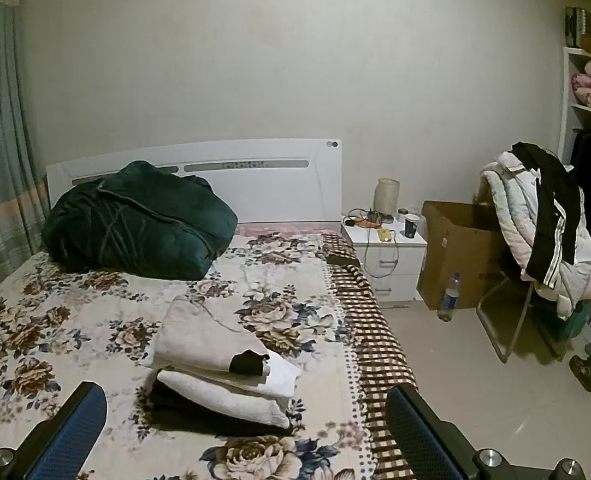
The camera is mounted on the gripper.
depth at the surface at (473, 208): 219.7 cm.
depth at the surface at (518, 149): 159.9 cm.
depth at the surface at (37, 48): 141.7 cm.
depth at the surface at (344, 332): 107.6 cm.
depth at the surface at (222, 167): 186.8 cm.
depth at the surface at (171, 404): 67.7 cm.
